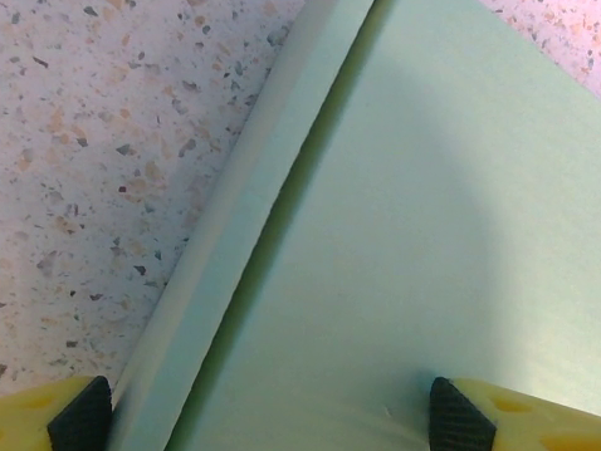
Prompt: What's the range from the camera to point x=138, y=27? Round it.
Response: Around 10 cm

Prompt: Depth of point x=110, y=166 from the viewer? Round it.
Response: Around 10 cm

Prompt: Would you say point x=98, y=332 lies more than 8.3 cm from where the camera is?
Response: Yes

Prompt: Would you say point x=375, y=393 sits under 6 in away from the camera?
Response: Yes

